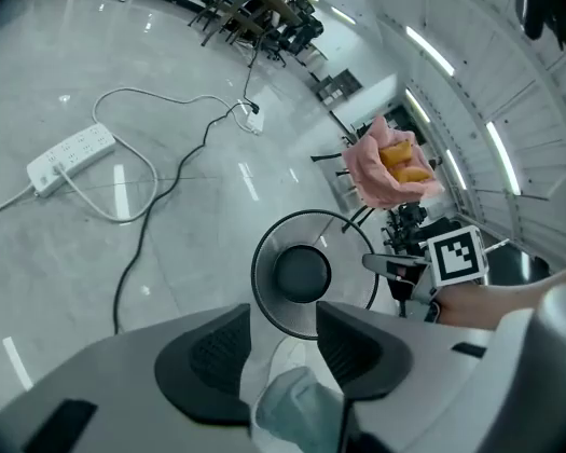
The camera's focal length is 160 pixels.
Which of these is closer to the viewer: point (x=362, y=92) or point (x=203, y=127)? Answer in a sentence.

That would be point (x=203, y=127).

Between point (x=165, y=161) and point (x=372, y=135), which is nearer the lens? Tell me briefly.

Point (x=165, y=161), I think.

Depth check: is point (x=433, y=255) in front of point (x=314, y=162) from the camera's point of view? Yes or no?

yes

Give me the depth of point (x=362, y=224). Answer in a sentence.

That's 162.0 centimetres.

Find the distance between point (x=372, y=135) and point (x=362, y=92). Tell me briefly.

Around 458.7 centimetres, point to point.

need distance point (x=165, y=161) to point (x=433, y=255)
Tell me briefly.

About 61.1 centimetres, straight-line.

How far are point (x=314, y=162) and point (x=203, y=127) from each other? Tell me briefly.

Estimated: 89.6 centimetres.

